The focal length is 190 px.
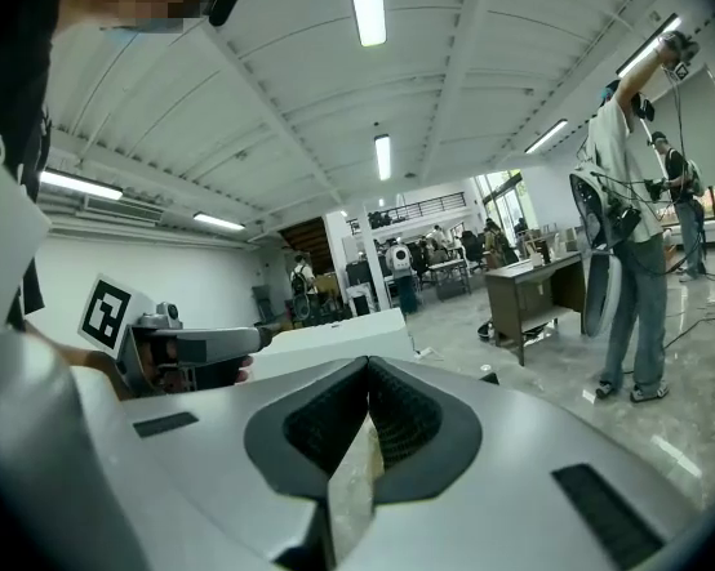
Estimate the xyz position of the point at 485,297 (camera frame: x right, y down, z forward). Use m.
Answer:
(2.373, 0.260, 3.210)

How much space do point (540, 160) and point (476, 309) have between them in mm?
4220

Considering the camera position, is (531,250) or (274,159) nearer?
(531,250)

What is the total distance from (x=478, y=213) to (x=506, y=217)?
0.916 meters

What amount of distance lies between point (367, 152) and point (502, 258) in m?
3.085

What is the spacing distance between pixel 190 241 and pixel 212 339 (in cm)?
469.7

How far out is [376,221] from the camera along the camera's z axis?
470.2 centimetres

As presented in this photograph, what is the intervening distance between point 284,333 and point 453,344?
1982 millimetres

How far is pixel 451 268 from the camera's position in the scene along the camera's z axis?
12.725 ft

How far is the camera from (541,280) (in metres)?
1.234

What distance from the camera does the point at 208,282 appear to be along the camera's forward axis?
152.65 inches

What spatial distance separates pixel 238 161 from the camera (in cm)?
214.4

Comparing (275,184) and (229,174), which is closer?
(229,174)

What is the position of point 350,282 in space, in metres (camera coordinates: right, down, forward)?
(-0.166, -0.057, 4.518)

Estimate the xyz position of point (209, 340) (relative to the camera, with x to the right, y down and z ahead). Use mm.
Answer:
(-125, 49, 145)

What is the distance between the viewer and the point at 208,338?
14.5cm

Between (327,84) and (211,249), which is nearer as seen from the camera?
(327,84)

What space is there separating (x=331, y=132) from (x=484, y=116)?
7.613ft

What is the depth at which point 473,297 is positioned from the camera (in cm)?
349.8

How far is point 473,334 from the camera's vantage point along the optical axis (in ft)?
6.813

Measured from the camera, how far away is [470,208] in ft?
14.181

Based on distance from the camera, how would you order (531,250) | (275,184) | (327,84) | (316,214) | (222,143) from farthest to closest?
(316,214), (275,184), (222,143), (327,84), (531,250)

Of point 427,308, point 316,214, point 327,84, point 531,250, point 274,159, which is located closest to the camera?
point 531,250
